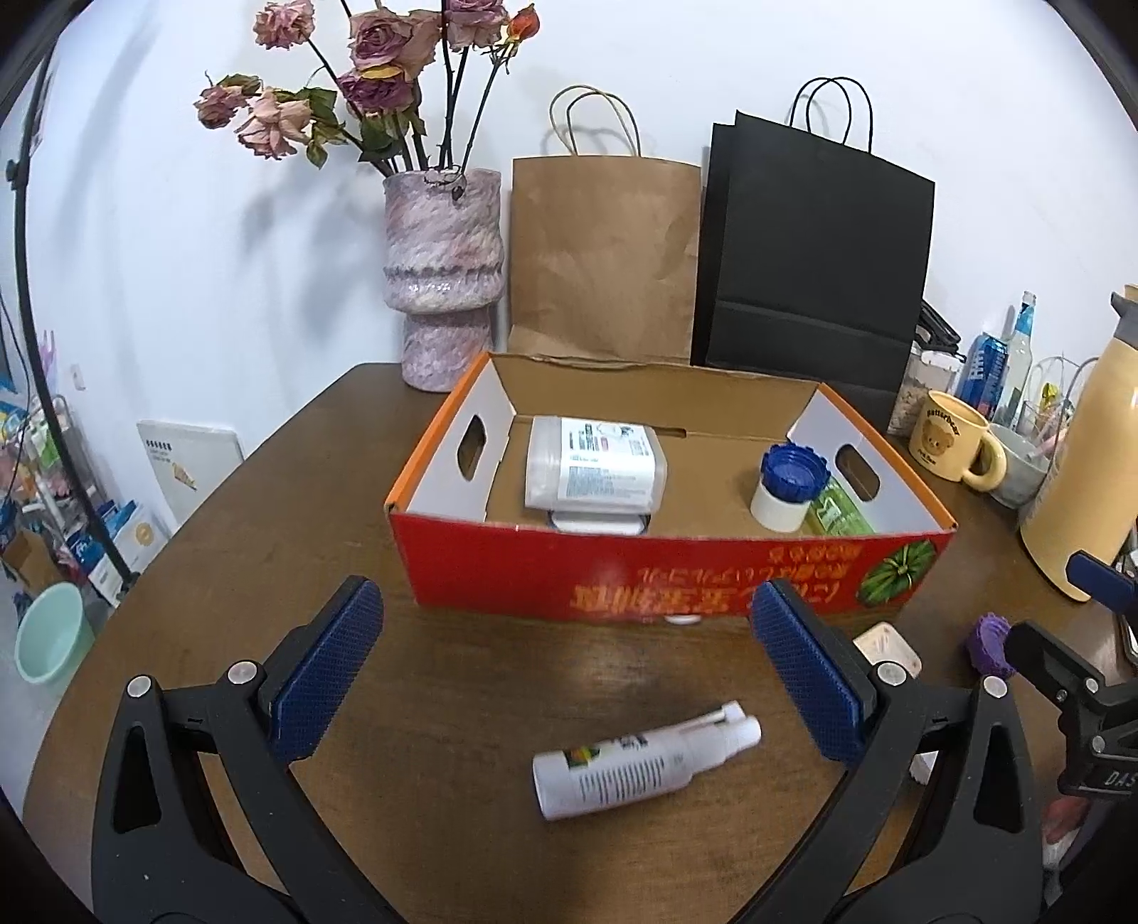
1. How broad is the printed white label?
0.055 m.
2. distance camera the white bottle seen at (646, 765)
0.131 m.
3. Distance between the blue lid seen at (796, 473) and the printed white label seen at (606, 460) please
0.147 m.
